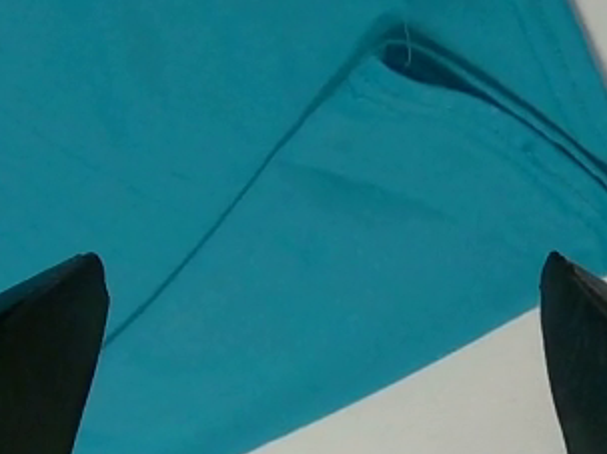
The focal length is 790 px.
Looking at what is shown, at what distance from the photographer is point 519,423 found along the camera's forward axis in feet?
1.297

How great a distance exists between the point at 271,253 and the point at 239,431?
0.127m

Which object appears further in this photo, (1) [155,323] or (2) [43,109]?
(1) [155,323]

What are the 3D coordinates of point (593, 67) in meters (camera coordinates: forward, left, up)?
(0.273, -0.104, 0.057)

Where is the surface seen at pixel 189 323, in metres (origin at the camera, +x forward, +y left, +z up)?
(0.379, 0.053, -0.045)

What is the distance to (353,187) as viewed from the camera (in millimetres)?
318

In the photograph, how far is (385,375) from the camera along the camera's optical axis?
0.384m

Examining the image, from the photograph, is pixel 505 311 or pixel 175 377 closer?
pixel 505 311

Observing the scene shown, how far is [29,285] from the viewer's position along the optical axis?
130 mm

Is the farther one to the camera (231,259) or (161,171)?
(231,259)

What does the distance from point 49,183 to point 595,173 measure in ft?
0.732

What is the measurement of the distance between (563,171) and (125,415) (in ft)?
0.865

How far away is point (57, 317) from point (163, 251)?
0.741 ft

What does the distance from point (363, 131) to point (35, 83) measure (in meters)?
0.129

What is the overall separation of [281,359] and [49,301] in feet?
0.873

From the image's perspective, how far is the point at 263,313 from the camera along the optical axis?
368mm

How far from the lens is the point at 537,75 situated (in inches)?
10.91

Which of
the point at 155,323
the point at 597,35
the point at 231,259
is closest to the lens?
the point at 597,35

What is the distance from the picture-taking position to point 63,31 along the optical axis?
0.293 meters

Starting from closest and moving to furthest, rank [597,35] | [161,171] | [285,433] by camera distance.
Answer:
[597,35] → [161,171] → [285,433]

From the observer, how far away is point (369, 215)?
0.326 m

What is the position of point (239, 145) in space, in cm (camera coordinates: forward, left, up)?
(31.4, 2.5, 3.3)

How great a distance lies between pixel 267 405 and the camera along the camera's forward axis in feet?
1.336
